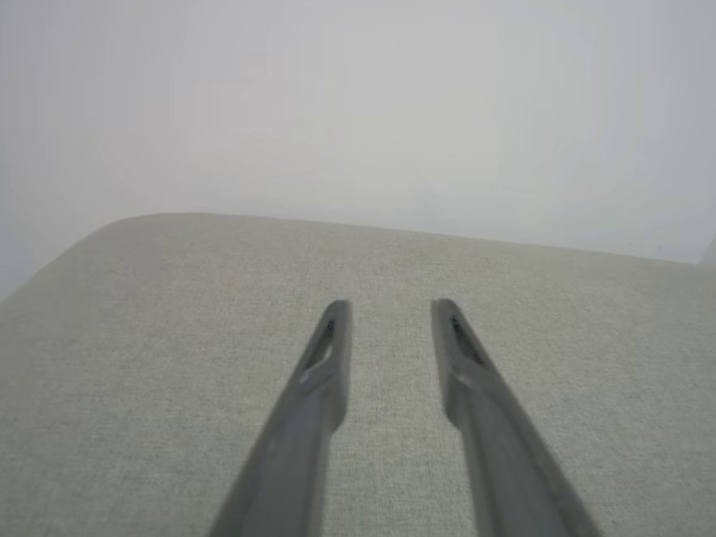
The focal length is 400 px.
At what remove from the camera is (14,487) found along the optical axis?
211mm

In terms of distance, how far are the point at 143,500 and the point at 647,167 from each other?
800mm

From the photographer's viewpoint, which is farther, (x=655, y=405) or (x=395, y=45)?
(x=395, y=45)

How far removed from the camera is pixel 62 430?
0.24m

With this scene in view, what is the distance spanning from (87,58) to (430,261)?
565 mm

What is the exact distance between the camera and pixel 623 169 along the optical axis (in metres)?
0.64

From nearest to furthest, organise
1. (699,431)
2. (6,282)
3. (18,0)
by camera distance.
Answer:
(699,431) < (18,0) < (6,282)

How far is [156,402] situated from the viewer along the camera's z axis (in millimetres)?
256

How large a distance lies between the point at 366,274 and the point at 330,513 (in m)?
0.22

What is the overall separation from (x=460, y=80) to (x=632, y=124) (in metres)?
0.30

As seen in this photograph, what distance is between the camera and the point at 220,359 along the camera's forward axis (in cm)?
28.7

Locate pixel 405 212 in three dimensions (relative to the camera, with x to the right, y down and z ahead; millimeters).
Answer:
(82, -98, 685)

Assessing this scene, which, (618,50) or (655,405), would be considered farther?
(618,50)

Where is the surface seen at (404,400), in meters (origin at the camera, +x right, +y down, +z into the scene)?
(0.031, 0.087, 0.263)

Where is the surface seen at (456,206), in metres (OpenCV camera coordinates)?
(0.170, -0.109, 0.677)

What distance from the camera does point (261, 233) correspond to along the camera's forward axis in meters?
0.47

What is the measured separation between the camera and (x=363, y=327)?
0.32 m

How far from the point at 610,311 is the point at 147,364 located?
39.6cm

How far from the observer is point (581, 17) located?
0.51 m

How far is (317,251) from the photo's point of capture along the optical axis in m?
0.43

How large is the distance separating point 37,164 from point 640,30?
0.96m

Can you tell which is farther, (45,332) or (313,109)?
(313,109)

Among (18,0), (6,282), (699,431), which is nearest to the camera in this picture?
(699,431)
